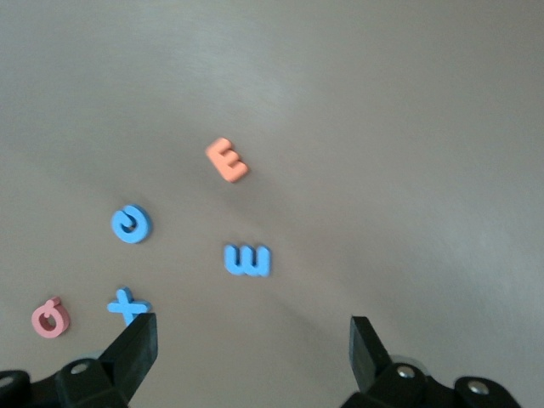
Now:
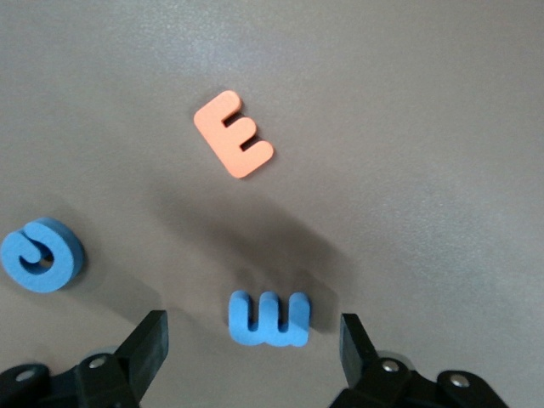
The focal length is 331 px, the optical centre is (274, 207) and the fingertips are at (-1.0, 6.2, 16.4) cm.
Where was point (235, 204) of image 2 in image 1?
[225, 195]
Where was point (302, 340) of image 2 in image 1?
[266, 273]
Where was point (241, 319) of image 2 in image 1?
[232, 259]
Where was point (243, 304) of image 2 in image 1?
[233, 251]
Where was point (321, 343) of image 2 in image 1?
[277, 275]
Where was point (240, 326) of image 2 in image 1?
[231, 263]
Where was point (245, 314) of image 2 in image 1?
[234, 256]
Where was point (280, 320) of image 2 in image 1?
[254, 261]
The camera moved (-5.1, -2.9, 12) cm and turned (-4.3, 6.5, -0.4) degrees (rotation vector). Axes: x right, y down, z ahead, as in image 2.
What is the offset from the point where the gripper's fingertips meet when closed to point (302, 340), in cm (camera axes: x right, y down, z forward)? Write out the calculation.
Same point in image 1: (266, 273)
Lens distortion: small
Corrected for the turn = (266, 273) rotated by (4.3, -6.5, 0.4) degrees = (228, 248)
Disparity in y = 248 - 340 = -92 px
Pixels from centre = 248 - 207 = 41 px
Depth = (focal length × move down - pixels from centre × move ahead) / disparity = (331 × (-2.9) - 41 × 12) / (-92) = (-959.9 - 492) / (-92) = -1451.9 / (-92) = 15.8 cm
Right of the camera = (x - centre x) × depth / focal length = (302 - 274) × 15.8 / 331 = 1.3 cm
Down from the camera = (y - centre y) × depth / focal length = (340 - 207) × 15.8 / 331 = 6.3 cm
Offset = (right, down, depth) - fingertips = (1.3, 6.3, 15.8) - (-1.0, 6.2, 16.4) = (2.3, 0.1, -0.6) cm
Is that point where the fingertips would close? maybe
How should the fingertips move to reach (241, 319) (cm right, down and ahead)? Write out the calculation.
Same point in image 1: (232, 259)
Lens distortion: small
Corrected for the turn = (232, 259) rotated by (4.3, -6.5, 0.4) degrees = (193, 234)
Disparity in y = 234 - 319 = -85 px
Pixels from centre = 234 - 207 = 27 px
Depth = (focal length × move down - pixels from centre × move ahead) / disparity = (331 × (-2.9) - 27 × 12) / (-85) = (-959.9 - 324) / (-85) = -1283.9 / (-85) = 15.1 cm
Right of the camera = (x - centre x) × depth / focal length = (241 - 274) × 15.1 / 331 = -1.5 cm
Down from the camera = (y - centre y) × depth / focal length = (319 - 207) × 15.1 / 331 = 5.1 cm
Offset = (right, down, depth) - fingertips = (-1.5, 5.1, 15.1) - (-1.0, 6.2, 16.4) = (-0.5, -1.1, -1.3) cm
Is that point where the fingertips would close? maybe
